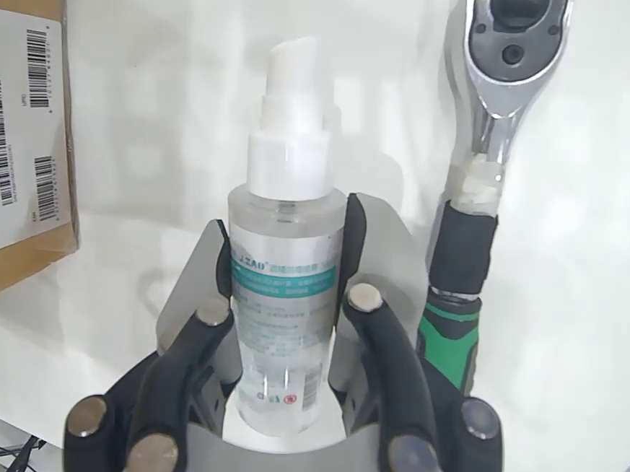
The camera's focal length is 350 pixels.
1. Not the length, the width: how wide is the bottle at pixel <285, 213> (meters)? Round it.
It's about 0.03 meters across.
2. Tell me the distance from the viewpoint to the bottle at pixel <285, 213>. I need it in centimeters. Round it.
About 10 centimeters from the camera.
